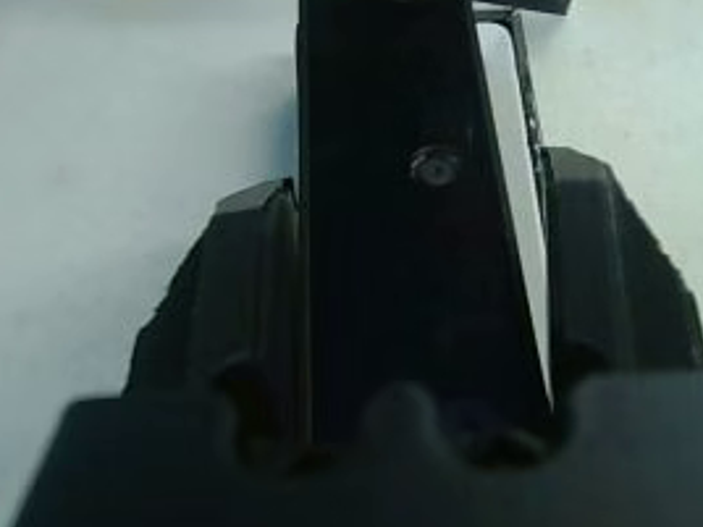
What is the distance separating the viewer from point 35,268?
17.4cm

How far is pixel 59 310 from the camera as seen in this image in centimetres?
17.1

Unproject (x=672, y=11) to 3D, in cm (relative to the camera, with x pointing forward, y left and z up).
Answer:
(18.5, -8.0, 6.3)

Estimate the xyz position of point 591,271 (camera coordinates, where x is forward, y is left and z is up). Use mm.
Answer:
(84, -26, -1)

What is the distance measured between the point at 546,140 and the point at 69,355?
114 mm

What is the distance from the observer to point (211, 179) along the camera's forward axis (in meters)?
0.178

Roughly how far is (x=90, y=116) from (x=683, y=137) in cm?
13.8

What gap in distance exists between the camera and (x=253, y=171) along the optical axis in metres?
0.178

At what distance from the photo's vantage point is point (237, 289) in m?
0.089

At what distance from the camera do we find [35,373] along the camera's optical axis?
0.549 feet

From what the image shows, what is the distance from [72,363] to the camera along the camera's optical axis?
16.7 cm

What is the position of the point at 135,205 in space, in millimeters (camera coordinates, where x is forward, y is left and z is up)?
(177, 48, 13)

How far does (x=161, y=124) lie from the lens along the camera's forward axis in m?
0.182

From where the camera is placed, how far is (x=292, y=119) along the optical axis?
0.593 feet
